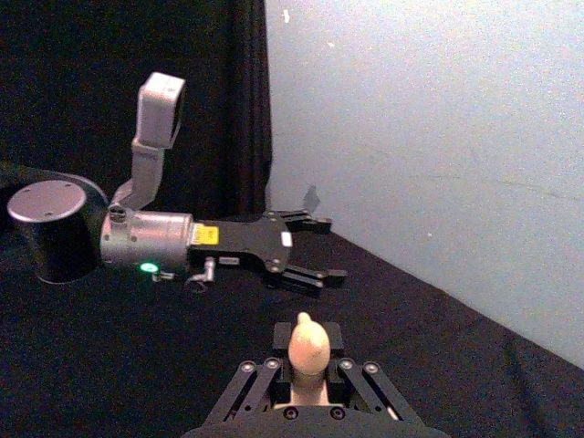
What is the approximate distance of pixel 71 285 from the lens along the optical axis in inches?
21.11

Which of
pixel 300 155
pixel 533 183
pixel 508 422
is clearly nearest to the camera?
pixel 508 422

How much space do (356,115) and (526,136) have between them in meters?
0.303

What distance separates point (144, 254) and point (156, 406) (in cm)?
14.3

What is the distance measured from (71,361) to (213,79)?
0.710m

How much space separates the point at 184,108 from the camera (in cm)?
87.0

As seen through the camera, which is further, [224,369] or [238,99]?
[238,99]

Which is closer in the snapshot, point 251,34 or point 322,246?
point 322,246

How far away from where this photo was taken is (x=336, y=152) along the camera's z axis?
72.5 cm

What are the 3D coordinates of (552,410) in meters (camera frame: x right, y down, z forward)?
(0.242, 0.176, 0.328)

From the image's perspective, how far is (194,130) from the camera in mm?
896

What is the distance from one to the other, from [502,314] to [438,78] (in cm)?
32.9

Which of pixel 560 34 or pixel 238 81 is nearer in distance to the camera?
pixel 560 34

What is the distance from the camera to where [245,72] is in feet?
2.921

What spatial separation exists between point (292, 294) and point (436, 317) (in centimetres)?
19.7

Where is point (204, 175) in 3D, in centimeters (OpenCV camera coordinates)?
(-22.2, -11.4, 93.9)

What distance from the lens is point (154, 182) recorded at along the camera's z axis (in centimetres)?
29.1

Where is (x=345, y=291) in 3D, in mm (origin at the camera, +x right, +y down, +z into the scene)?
(82, 107, 531)

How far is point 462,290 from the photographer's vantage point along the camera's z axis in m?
0.509

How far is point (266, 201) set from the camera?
103.3 cm

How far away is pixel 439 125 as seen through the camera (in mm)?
505

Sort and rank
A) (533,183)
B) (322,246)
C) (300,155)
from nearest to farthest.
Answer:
1. (533,183)
2. (322,246)
3. (300,155)

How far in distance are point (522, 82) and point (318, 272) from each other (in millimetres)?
321
